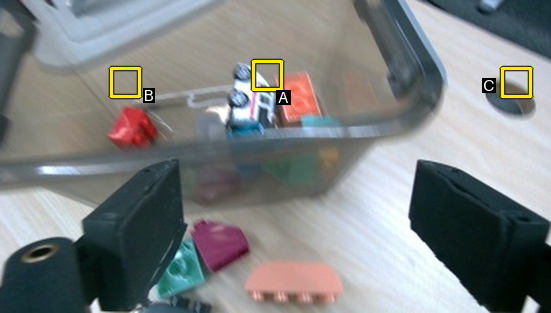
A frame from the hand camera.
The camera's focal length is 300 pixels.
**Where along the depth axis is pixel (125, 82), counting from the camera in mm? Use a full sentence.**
Judging by eye, pixel (125, 82) is 305 millimeters from the camera.

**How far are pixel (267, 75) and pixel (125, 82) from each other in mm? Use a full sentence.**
Measured point to point, pixel (267, 75) and pixel (125, 82) are 148 millimeters apart.

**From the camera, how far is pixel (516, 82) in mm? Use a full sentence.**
Pixel (516, 82) is at a depth of 323 millimeters.

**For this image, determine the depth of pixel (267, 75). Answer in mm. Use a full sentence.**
The distance from the camera to pixel (267, 75) is 314 millimeters.

